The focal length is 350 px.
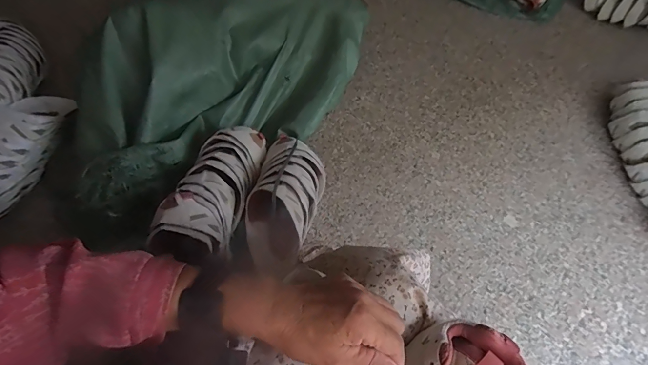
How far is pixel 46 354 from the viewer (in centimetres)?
27.6

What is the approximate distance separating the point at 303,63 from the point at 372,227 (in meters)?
0.499

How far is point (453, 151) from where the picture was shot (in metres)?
1.001

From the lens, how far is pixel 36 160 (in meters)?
0.894

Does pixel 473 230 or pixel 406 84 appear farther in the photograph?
pixel 406 84

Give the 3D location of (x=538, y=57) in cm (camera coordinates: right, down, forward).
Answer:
(73.4, -42.6, 120.9)

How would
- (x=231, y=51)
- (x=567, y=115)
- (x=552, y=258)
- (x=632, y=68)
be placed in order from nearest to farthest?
1. (x=552, y=258)
2. (x=231, y=51)
3. (x=567, y=115)
4. (x=632, y=68)

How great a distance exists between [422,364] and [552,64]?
1.242m

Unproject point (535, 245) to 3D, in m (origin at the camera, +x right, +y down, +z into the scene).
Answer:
(0.520, 0.156, 0.871)

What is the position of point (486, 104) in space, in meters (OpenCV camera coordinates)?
(0.504, -0.243, 1.099)

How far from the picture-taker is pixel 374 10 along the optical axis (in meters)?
1.314

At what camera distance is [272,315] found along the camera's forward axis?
294 millimetres

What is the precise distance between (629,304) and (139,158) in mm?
1179

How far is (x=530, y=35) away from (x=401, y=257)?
121.8cm

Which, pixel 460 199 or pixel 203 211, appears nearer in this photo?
pixel 203 211

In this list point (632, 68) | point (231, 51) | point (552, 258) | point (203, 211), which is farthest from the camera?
point (632, 68)

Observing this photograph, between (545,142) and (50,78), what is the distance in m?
1.486

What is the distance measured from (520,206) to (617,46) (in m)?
0.845

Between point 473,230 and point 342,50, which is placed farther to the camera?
point 342,50

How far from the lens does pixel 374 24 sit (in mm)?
1297

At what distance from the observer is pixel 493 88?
3.727 feet

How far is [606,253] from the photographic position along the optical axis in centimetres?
86.5

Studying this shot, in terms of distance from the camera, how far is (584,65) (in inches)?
47.47
